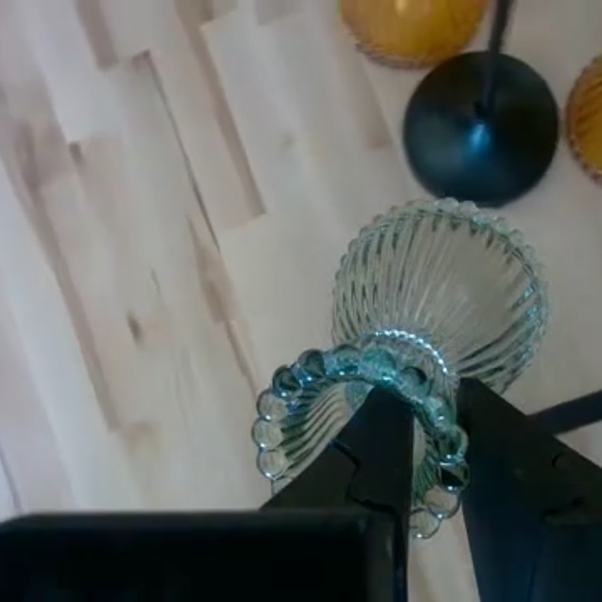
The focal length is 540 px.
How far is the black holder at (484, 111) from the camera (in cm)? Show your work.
True size ≈ 6.6 cm
Opposite edges: (405, 146), (545, 83)
Apparent size = √((545 − 405)² + (146 − 83)²) = 154 px
Depth = focal length × true size / apparent size = 540 × 6.6 / 154 = 23.1 cm
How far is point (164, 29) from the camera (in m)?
0.414
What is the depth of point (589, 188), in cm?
23.7
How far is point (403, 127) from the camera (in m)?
0.241
